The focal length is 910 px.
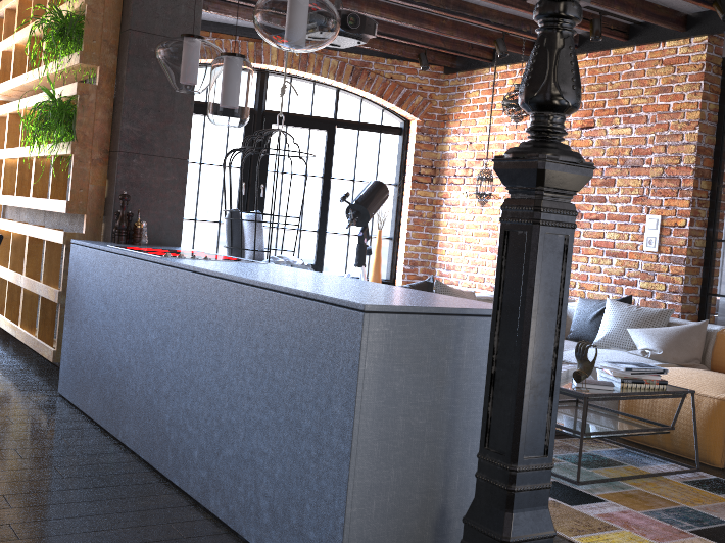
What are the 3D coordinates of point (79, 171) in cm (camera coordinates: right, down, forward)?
(-157, -55, 505)

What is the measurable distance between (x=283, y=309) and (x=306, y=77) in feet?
19.3

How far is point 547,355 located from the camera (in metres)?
2.36

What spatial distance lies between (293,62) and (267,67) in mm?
261

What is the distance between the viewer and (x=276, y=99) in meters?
45.5

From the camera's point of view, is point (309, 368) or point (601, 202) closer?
point (309, 368)

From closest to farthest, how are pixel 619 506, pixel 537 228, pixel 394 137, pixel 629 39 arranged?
pixel 537 228, pixel 619 506, pixel 629 39, pixel 394 137

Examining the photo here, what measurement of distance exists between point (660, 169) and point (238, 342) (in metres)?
4.22

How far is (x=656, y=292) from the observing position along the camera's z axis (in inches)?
248

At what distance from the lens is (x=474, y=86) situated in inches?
320

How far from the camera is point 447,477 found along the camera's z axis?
263cm

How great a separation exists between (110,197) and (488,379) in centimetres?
324

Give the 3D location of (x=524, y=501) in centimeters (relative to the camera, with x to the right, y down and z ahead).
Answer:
(42, 59, 234)

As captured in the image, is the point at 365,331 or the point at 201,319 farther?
the point at 201,319

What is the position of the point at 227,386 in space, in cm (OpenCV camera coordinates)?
(-46, 39, 313)

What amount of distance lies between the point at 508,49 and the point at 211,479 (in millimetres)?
5107

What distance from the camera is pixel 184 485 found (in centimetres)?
340

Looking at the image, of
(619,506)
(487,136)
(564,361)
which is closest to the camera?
(619,506)

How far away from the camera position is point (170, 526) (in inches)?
120

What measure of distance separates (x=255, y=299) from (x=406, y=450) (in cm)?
77

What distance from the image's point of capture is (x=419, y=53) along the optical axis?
8.07 metres

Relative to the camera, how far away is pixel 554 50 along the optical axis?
231 centimetres

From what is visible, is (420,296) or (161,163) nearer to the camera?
(420,296)
